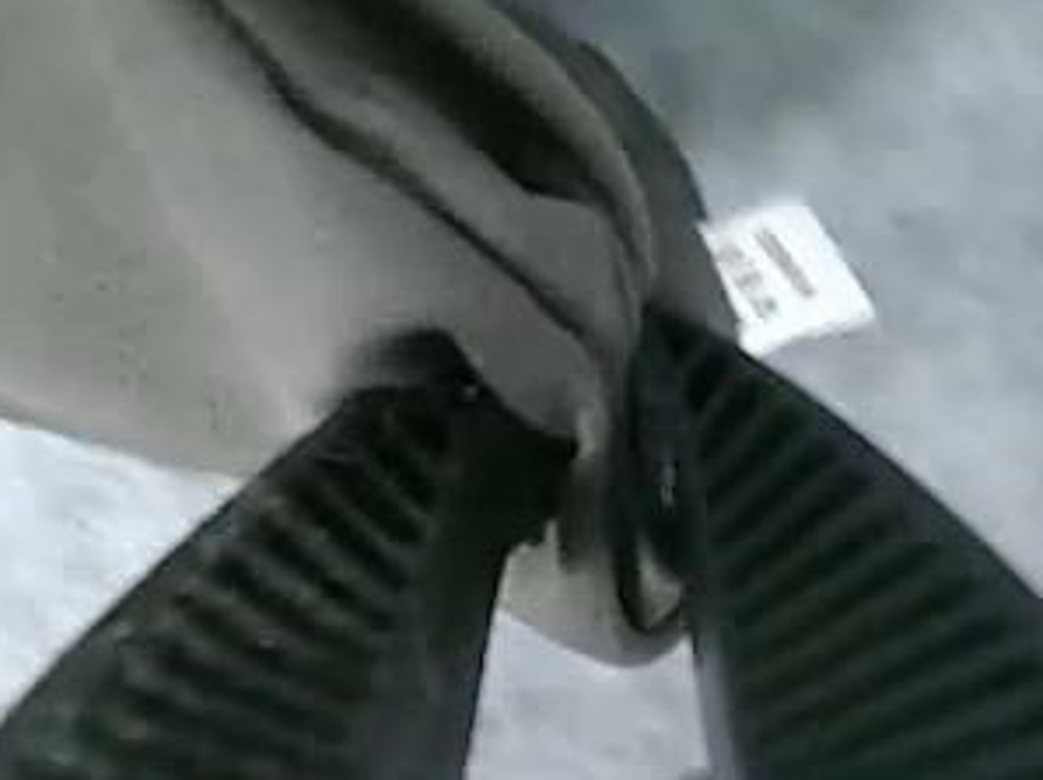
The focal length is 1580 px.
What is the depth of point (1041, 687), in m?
0.09
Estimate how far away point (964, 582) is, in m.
0.10
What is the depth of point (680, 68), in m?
0.18
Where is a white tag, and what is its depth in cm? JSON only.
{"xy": [782, 271], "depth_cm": 19.8}
